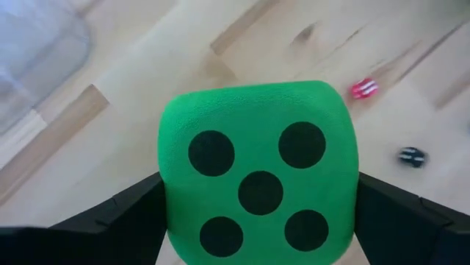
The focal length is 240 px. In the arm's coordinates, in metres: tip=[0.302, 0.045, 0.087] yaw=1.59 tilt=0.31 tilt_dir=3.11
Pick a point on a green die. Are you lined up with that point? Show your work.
Green die: pixel (258, 147)
Going straight down, the gripper lands at: (259, 176)
Offset right in the picture ≈ -0.003 m
Offset up in the picture ≈ 0.015 m
Picture right, in the arm's axes = (cos(yaw), sin(yaw)) = (cos(1.59), sin(1.59)) = (-0.019, 1.000)
Picture up, in the arm's axes = (-sin(yaw), cos(yaw)) = (-1.000, -0.019)
Move = offset right × picture right + offset up × picture up = -0.003 × (-0.019, 1.000) + 0.015 × (-1.000, -0.019) = (-0.015, -0.003) m
New position = tip + move = (0.302, 0.045) + (-0.015, -0.003) = (0.287, 0.042) m
Length of the move = √((-0.015)² + (-0.003)²) = 0.015 m
Lined up (within 0.02 m)? 0.015 < 0.02, so yes
